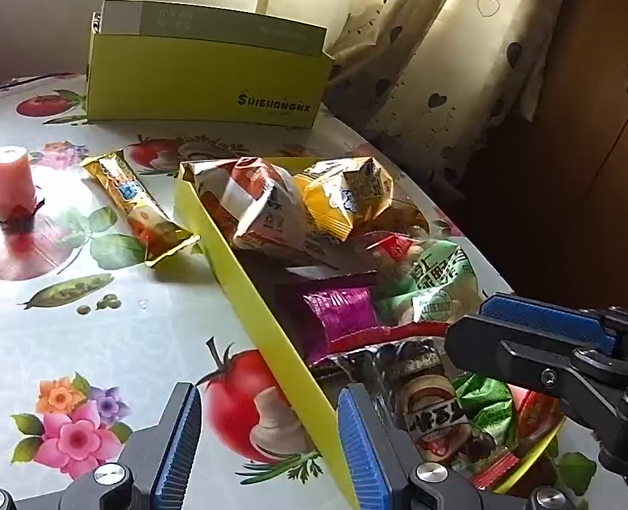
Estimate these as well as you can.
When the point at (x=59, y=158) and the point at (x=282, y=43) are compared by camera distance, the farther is the point at (x=282, y=43).
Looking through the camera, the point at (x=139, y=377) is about 18 centimetres away.
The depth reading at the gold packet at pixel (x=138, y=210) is 25 centimetres.
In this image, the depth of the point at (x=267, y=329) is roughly 20 centimetres.
